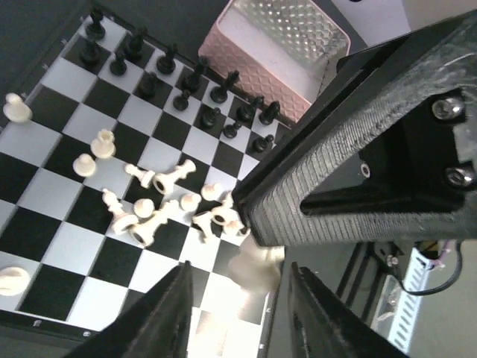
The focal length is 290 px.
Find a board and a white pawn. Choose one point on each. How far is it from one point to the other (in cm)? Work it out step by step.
Board: pixel (90, 272), depth ≈ 21.5 cm
White pawn: pixel (17, 111), depth ≈ 21.5 cm
Gap in the image plane ≈ 13.2 cm
Depth gap = 21.5 - 21.5 = 0.0 cm
Straight-line distance = √(gap in the image plane² + depth gap²) = √(13.2² + 0.0²) = 13.2 cm
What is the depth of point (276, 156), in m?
0.095
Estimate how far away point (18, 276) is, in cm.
19.4
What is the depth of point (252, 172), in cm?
9.8
